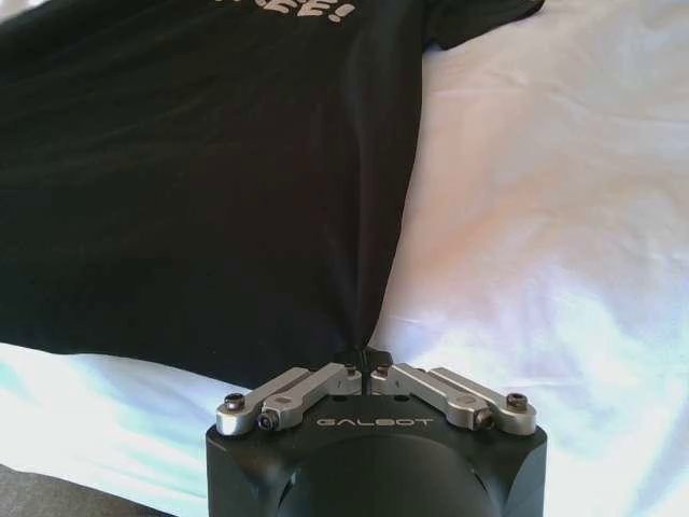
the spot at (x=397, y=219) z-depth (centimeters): 27
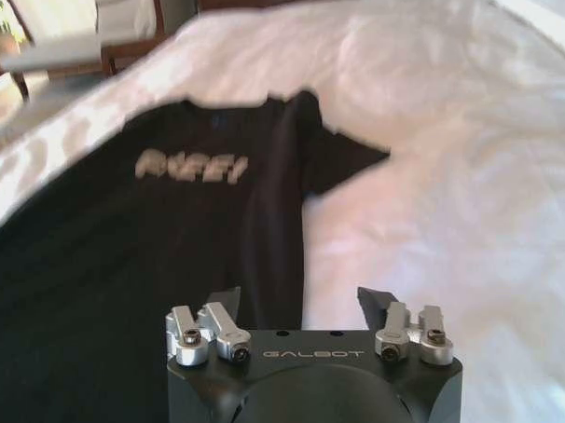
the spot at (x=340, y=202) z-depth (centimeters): 42
